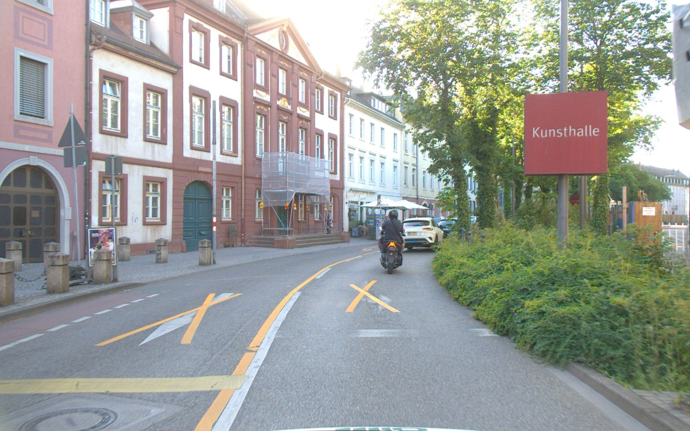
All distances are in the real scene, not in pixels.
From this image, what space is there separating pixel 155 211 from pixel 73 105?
19.4ft

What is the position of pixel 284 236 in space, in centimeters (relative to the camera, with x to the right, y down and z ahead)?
(-387, 137, 3389)

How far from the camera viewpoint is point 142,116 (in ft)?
78.6

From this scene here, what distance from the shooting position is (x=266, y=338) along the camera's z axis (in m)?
7.31

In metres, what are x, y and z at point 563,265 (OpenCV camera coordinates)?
(2.72, 0.65, 7.42)

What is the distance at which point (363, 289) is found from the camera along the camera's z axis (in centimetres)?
1224

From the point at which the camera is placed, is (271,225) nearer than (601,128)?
No

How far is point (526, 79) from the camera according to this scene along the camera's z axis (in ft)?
75.4

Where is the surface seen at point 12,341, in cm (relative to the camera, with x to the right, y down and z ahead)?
(-433, 158, 742)

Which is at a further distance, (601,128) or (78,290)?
(78,290)

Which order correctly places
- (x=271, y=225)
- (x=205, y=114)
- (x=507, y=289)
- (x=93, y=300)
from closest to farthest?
(x=507, y=289)
(x=93, y=300)
(x=205, y=114)
(x=271, y=225)

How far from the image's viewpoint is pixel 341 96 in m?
43.8

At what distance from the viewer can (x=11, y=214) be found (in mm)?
18502

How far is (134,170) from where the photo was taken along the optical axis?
23.5m

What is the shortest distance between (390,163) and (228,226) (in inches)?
1100

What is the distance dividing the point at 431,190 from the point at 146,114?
46475 millimetres

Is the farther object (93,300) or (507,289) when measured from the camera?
(93,300)

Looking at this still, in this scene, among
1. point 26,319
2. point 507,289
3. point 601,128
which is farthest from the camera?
point 601,128

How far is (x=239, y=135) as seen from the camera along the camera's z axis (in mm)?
30714

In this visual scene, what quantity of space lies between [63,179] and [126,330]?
14.2 metres

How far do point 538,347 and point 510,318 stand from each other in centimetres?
93

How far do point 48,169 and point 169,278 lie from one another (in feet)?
24.3

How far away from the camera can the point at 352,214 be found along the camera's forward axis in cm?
4759
